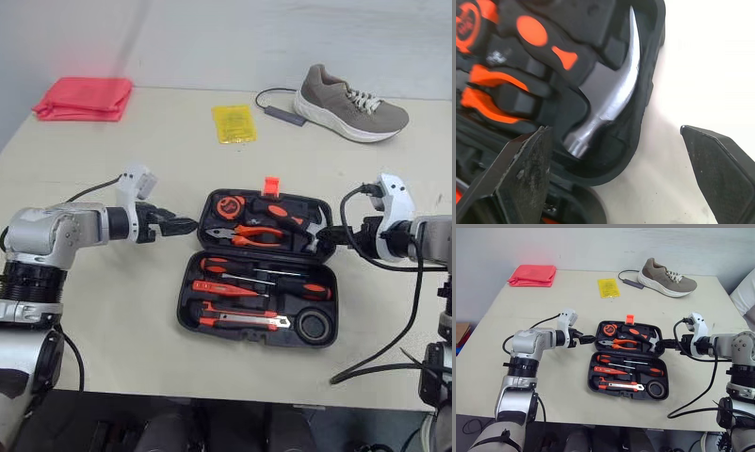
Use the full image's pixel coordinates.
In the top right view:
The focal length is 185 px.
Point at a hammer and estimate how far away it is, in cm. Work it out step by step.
Location: (605, 102)
Endpoints: (567, 150), (639, 39)
Span in pixels = sqrt((639 - 567)^2 + (150 - 39)^2) = 132 px
Real span: about 8.7 cm
Depth = focal length * real span / span in pixels = 185 * 8.7 / 132 = 12.2 cm
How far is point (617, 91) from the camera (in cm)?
12.3
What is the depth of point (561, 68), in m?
0.134
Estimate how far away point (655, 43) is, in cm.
11.5
